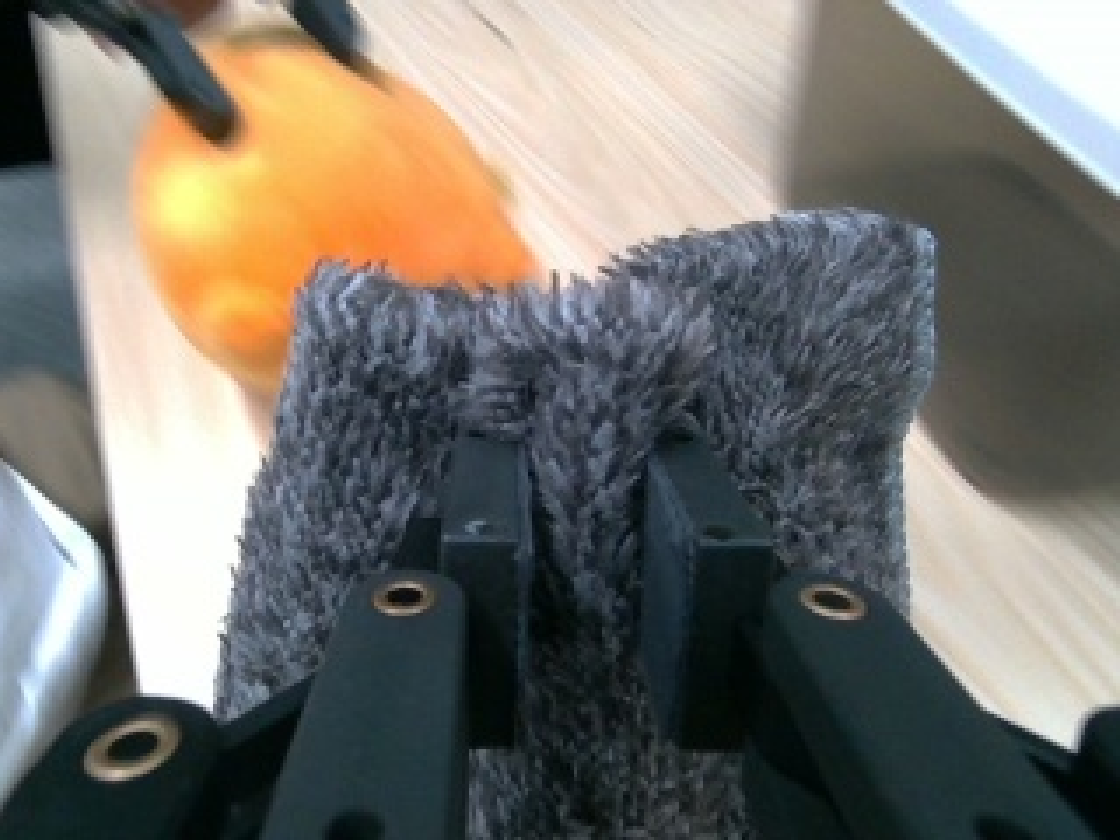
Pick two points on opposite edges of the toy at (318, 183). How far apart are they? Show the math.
Physical span ~ 10.9 cm
Endpoints: (147, 268), (448, 120)
Span in the image = sqrt((448 - 147)**2 + (268 - 120)**2) = 335 px
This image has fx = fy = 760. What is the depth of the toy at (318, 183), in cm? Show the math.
Distance = focal length * physical span / span in the image = 760 * 10.9 / 335 = 24.7 cm
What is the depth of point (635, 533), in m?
0.089
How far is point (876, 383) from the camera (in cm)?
10.9
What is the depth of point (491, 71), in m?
0.443
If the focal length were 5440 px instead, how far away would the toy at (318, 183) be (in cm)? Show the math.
Distance = focal length * physical span / span in the image = 5440 * 10.9 / 335 = 177.0 cm
